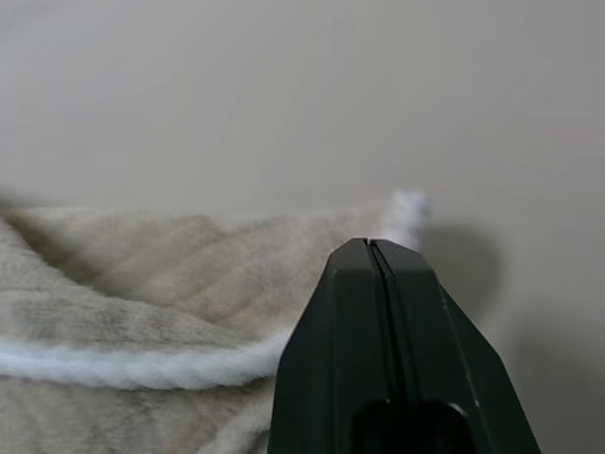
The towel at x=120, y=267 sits 14.7 centimetres from the camera.
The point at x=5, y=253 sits 15.3 centimetres from the camera.
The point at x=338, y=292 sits 7.1 centimetres from the camera.
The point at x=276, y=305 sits 12.4 centimetres from the camera.
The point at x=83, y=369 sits 12.2 centimetres from the camera.
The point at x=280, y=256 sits 13.3 centimetres from the camera.
